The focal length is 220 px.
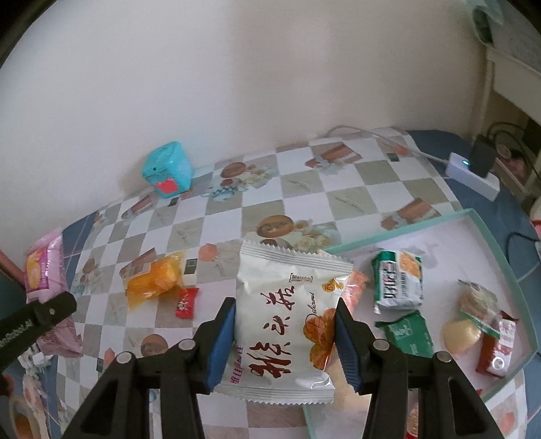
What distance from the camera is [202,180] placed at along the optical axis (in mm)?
434

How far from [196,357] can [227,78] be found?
410 mm

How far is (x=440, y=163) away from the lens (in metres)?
0.326

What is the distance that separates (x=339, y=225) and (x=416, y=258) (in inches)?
4.42

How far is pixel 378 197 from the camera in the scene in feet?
0.997

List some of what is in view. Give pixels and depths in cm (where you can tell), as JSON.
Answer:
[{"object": "orange pack", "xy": [152, 282], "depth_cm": 25.2}, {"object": "green-and-white pack", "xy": [398, 282], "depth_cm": 19.1}, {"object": "white snack pack", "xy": [284, 314], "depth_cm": 9.7}, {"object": "teal-rimmed white tray", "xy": [493, 242]}, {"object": "white power strip", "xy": [472, 175]}, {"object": "small red candy", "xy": [186, 303], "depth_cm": 24.9}]

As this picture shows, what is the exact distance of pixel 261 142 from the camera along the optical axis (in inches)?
17.31

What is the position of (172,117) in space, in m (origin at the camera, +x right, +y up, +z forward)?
(-0.193, 0.206, 0.375)

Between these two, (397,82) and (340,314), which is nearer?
(340,314)

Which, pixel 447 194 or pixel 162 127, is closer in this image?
pixel 447 194

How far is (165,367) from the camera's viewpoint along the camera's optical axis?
0.056m

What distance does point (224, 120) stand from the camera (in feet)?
1.299

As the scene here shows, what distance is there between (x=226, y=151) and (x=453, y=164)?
1.452 ft

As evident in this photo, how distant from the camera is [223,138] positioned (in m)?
0.423

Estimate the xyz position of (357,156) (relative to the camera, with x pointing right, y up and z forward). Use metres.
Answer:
(0.157, 0.119, 0.375)

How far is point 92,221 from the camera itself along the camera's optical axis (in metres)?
0.479

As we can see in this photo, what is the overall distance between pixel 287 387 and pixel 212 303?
19.3 centimetres

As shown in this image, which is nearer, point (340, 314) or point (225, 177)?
point (340, 314)
